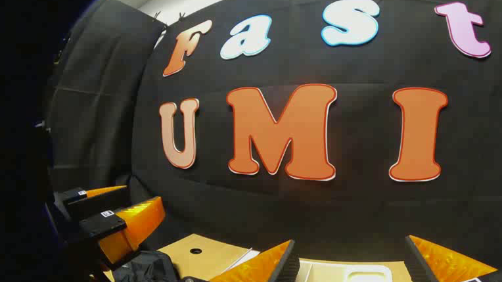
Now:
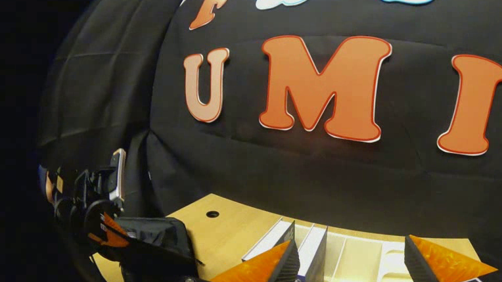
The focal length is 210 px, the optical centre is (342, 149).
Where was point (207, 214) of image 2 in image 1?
[191, 251]
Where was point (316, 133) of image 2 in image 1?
[279, 176]
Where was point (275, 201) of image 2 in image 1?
[251, 239]
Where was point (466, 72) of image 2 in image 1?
[407, 105]
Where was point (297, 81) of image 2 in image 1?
[258, 129]
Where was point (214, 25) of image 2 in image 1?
[185, 72]
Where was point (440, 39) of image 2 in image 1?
[381, 77]
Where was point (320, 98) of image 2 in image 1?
[279, 145]
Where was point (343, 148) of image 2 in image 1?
[304, 187]
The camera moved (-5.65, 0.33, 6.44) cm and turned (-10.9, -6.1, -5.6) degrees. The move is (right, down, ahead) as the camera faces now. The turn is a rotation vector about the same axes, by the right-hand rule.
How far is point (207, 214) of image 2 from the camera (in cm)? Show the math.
In image 1: (191, 251)
Lens distortion: too large to triangulate
Depth by eye ~ 67.5 cm
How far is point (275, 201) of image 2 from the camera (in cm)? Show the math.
In image 1: (251, 239)
Lens distortion: too large to triangulate
Depth by eye ~ 73.2 cm
